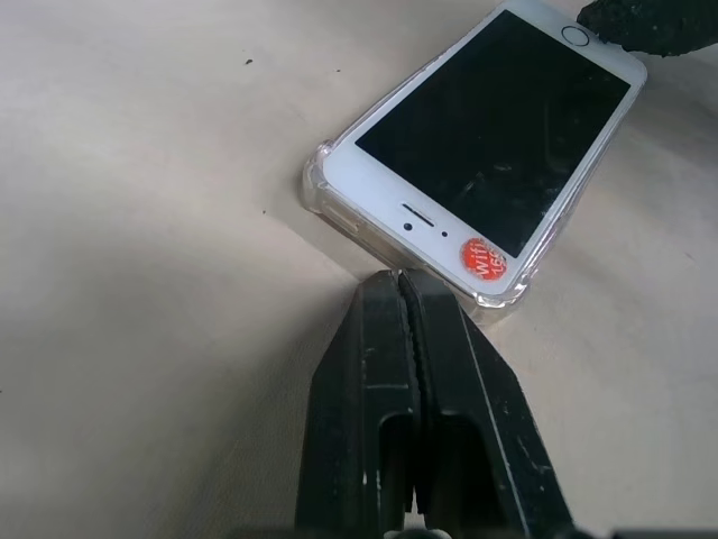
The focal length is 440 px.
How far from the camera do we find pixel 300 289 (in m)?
0.101

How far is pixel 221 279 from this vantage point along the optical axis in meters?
0.098

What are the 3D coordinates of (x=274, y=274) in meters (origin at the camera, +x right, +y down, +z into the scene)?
(-0.019, 0.001, 0.102)

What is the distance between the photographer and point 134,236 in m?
0.098

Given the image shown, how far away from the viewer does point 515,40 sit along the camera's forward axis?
0.475 ft

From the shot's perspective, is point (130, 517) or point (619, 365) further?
point (619, 365)

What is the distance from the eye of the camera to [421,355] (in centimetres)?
6.6

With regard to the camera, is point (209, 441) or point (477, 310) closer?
point (209, 441)

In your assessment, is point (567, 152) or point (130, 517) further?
point (567, 152)

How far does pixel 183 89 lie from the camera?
12.0 centimetres

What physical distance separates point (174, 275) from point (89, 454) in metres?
0.037

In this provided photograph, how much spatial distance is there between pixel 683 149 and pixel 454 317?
0.130m

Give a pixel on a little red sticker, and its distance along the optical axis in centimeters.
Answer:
(485, 259), 10.5 centimeters

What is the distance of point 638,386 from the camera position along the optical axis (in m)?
0.103

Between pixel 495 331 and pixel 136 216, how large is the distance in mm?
88

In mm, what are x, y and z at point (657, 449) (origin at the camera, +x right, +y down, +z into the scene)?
(66, 40, 96)

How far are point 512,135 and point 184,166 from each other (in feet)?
0.292

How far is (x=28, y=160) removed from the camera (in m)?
0.100

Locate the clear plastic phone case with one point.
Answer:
[324, 192]
